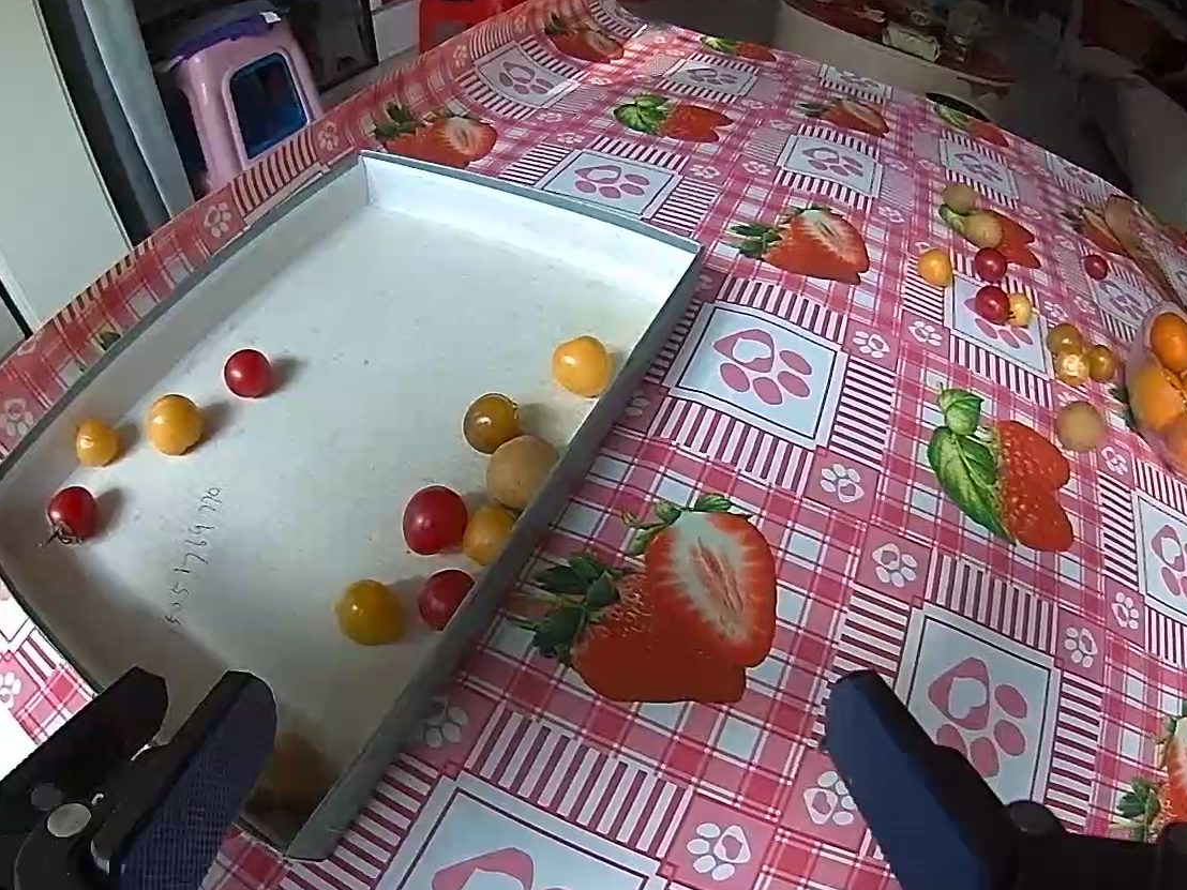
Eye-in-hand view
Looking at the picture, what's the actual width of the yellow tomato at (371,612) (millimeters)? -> 22 millimeters.
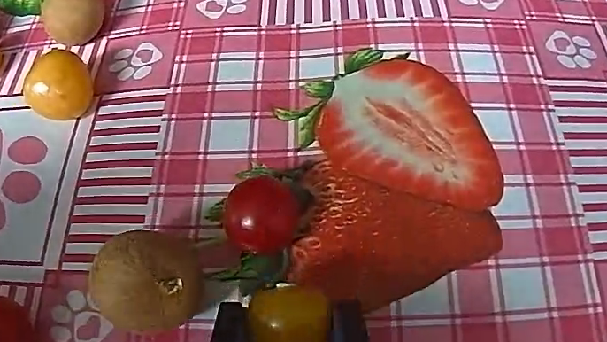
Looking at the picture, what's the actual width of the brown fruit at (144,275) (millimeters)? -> 28 millimeters.
